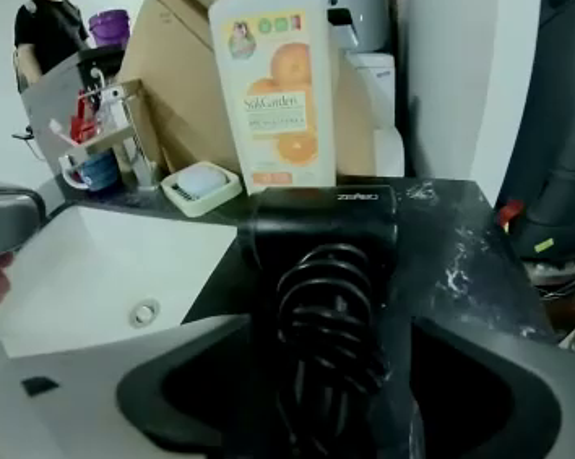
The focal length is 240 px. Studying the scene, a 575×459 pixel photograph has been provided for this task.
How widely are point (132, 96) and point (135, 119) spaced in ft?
0.111

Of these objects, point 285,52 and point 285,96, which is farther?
point 285,96

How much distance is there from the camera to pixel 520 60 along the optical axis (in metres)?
0.270

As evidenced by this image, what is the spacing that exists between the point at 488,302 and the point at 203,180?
0.353 m

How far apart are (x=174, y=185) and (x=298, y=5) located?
0.294 m

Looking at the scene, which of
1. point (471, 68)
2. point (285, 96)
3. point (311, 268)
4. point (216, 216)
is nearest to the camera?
point (311, 268)

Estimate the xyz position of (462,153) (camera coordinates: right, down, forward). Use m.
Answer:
(0.434, -0.185, 0.496)

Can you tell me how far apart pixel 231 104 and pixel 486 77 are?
0.499 metres

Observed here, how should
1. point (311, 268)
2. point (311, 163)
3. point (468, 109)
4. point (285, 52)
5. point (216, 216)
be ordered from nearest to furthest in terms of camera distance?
point (311, 268)
point (285, 52)
point (311, 163)
point (216, 216)
point (468, 109)

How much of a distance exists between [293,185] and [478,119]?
18.37 inches

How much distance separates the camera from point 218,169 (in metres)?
0.356

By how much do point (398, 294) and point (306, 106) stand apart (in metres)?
0.172

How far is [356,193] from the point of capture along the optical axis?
0.475 feet

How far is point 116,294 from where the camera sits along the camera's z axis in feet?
0.785

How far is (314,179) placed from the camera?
0.764 feet

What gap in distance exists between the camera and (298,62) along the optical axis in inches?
6.50

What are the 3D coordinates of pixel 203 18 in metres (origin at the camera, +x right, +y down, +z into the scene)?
(-0.103, -0.228, 0.212)

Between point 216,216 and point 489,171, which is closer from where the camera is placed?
point 216,216

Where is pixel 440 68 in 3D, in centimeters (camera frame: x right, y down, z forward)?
(47.4, -50.6, 57.5)

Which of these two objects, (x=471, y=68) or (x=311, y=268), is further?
(x=471, y=68)

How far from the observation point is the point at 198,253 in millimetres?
267

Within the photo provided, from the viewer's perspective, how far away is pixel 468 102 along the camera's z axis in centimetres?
42.8

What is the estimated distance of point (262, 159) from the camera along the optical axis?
0.232 m
